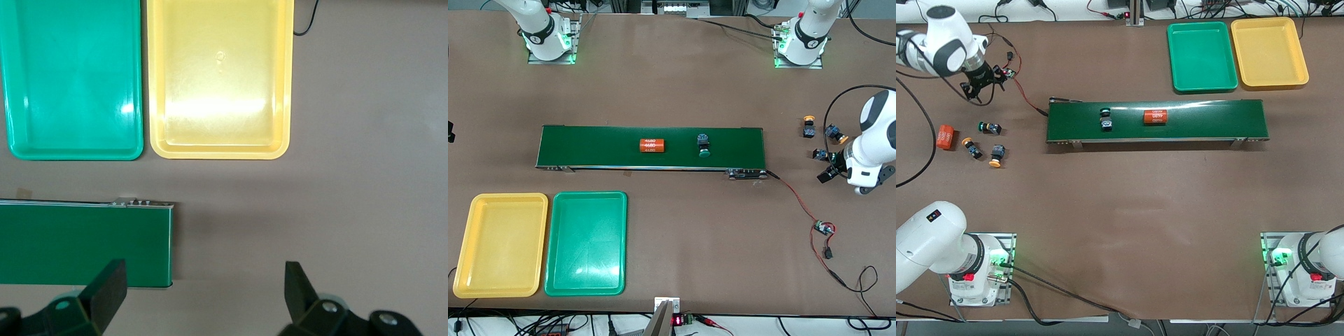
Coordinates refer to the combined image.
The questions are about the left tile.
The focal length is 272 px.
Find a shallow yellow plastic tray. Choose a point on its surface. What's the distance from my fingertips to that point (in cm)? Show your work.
Where the fingertips would meet: at (208, 267), depth ~ 16.4 cm
Shallow yellow plastic tray: at (219, 77), depth ~ 52.4 cm
Forward = object depth - fingertip depth = 52.4 - 16.4 = 36.0 cm
Right of the fingertips ~ -0.2 cm
Down from the fingertips ~ -23.8 cm
Straight-line distance = sqrt(forward**2 + right**2 + down**2) = sqrt(36.0**2 + (-0.2)**2 + (-23.8)**2) = 43.2 cm
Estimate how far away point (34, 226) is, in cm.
47.7
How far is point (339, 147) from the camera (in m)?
0.548
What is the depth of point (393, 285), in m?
0.586
